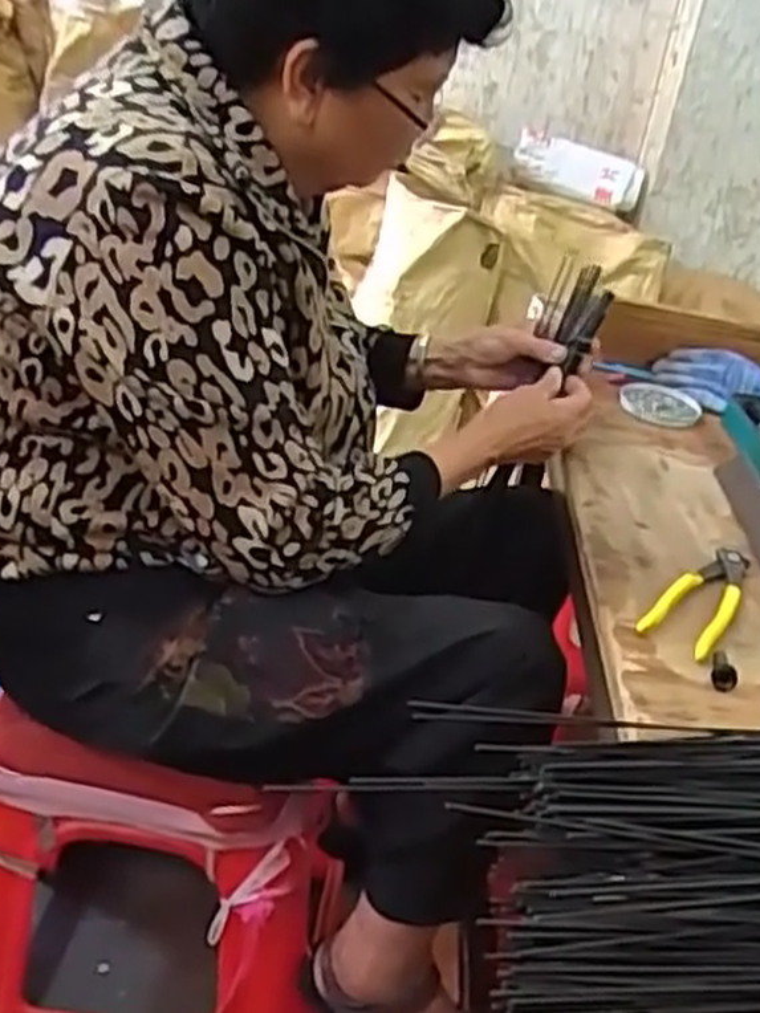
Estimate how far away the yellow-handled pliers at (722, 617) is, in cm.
82.4
